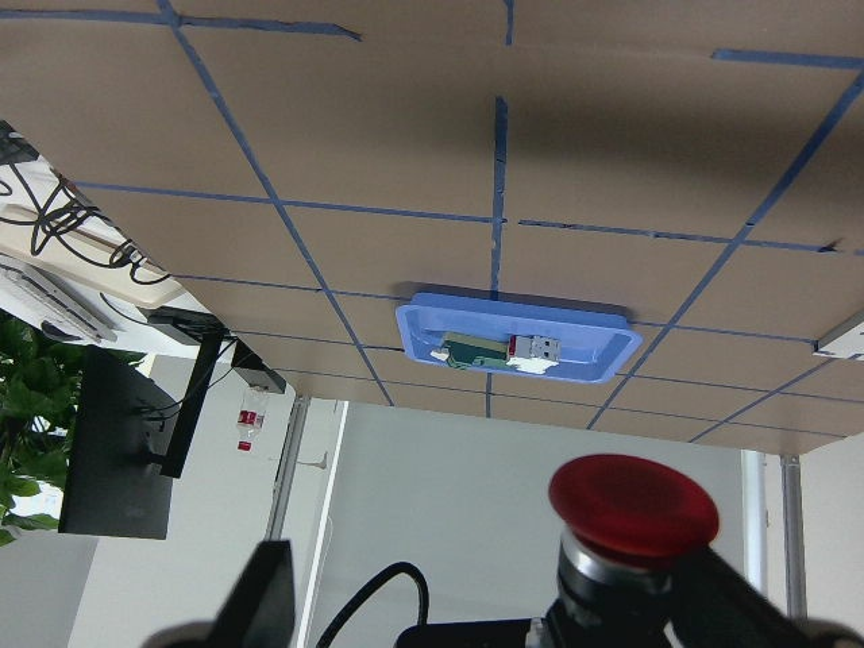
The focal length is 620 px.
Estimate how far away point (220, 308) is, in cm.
102.8
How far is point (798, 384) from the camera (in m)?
1.000
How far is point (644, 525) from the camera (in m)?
0.142
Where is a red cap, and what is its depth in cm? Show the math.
Position in the image: (628, 506)
Edges: (552, 479), (710, 540)
Span in pixels = sqrt((710 - 552)^2 + (540 - 479)^2) = 169 px
True span ≈ 4.0 cm
Distance = focal length * true span / span in pixels = 620 * 4.0 / 169 = 14.7 cm
